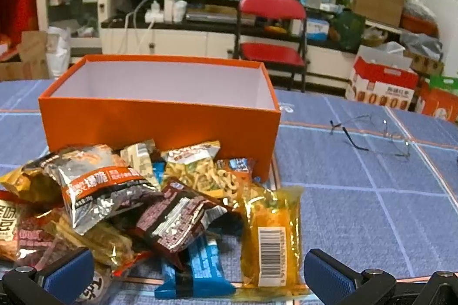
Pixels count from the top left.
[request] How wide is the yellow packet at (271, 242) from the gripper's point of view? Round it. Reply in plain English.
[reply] To fit around the yellow packet at (271, 242), the fingers should spread 5 cm.
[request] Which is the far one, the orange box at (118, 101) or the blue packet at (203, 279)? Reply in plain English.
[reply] Comparing the orange box at (118, 101) with the blue packet at (203, 279), the object at greater depth is the orange box.
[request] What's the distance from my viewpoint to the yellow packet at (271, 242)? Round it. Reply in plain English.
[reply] Relative to the camera, the yellow packet at (271, 242) sits at a depth of 27 cm.
